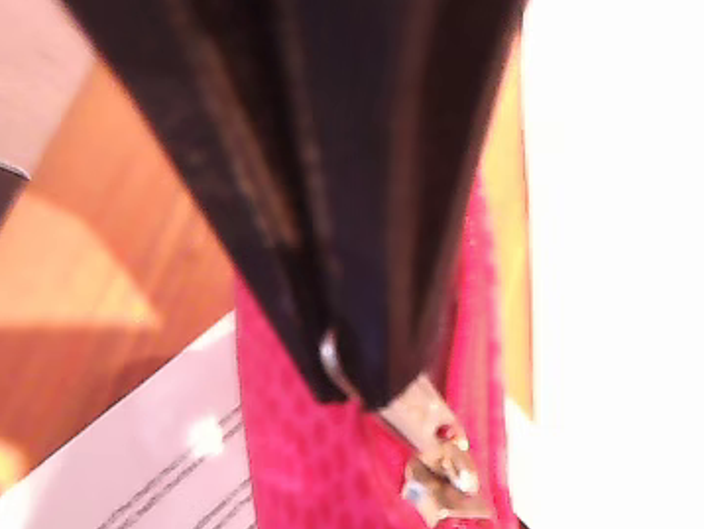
Tell me the distance from the viewpoint to pixel [622, 368]. Give it in centimeters. A rough figure will do. Reply in plain English.
In this image, the depth of pixel [622, 368] is roughly 36cm.

Would you say pixel [219, 508] or pixel [398, 34] is farther from the camera? Reply in plain English.
Comparing pixel [219, 508] with pixel [398, 34], the object at greater depth is pixel [219, 508].

please estimate depth for pixel [360, 366]
Give it in centimeters. A rough figure will do. Reply in plain English.
The estimated depth of pixel [360, 366] from the camera is 10cm.

Pixel [219, 508] to pixel [565, 117], how far? Give it in centimeters. A rough figure will do. Reply in plain English.
Measured point to point, pixel [219, 508] and pixel [565, 117] are 22cm apart.

